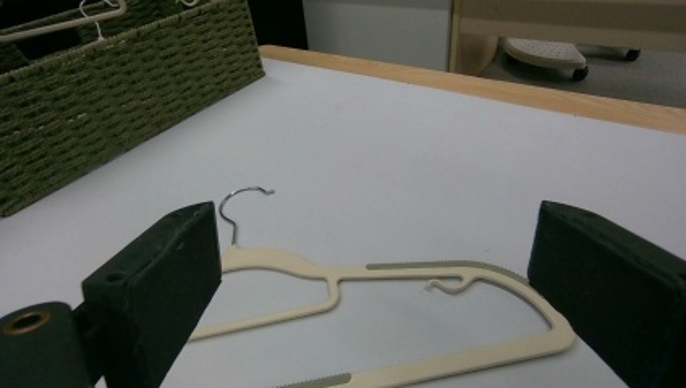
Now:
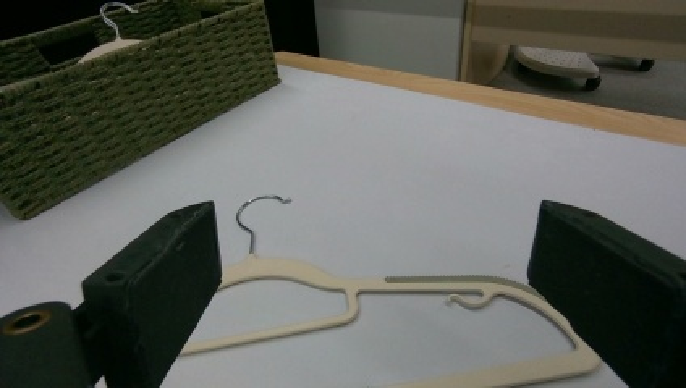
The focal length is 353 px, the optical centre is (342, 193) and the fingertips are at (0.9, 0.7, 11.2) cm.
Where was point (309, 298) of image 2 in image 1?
[291, 287]
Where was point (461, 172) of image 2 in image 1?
[446, 161]
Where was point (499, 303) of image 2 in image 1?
[478, 286]
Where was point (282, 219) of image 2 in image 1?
[265, 210]
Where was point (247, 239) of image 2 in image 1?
[230, 230]
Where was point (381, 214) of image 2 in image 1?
[364, 203]
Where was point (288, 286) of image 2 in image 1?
[270, 276]
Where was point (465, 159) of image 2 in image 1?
[449, 148]
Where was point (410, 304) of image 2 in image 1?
[390, 290]
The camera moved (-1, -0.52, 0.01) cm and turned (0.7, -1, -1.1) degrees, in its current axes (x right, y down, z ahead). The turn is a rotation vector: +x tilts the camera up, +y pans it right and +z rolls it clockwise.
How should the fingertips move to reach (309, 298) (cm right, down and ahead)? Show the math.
Same point in image 1: (291, 287)
Lens distortion: small
Corrected for the turn = (291, 287) rotated by (-0.7, 1, 1.1) degrees = (295, 290)
Disparity in x = 295 - 309 = -14 px
Pixels from centre = 295 - 342 = -47 px
Depth = (focal length · move right - pixels from centre · move ahead) / disparity = (353 · (-1) - (-47) · 0.01) / (-14) = (-353 - (-0.47)) / (-14) = -352.53 / (-14) = 25.2 cm
Right of the camera = (x - centre x) · depth / focal length = (309 - 342) · 25.2 / 353 = -2.4 cm
Down from the camera = (y - centre y) · depth / focal length = (298 - 193) · 25.2 / 353 = 7.5 cm
Offset = (right, down, depth) - fingertips = (-2.4, 7.5, 25.2) - (0.9, 0.7, 11.2) = (-3.3, 6.8, 14.0) cm
Would closing now pinch that exact spot? no
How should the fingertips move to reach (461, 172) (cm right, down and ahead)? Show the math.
Same point in image 1: (446, 161)
Lens distortion: small
Corrected for the turn = (446, 161) rotated by (-0.7, 1, 1.1) degrees = (453, 167)
Disparity in x = 453 - 461 = -8 px, too small to triangulate
Depth by eye ≈ 33.7 cm
Right of the camera ≈ 11.5 cm
Down from the camera ≈ -2.1 cm
Offset = (right, down, depth) - fingertips = (11.5, -2.1, 33.7) - (0.9, 0.7, 11.2) = (10.6, -2.8, 22.5) cm
Would closing now pinch that exact spot? no
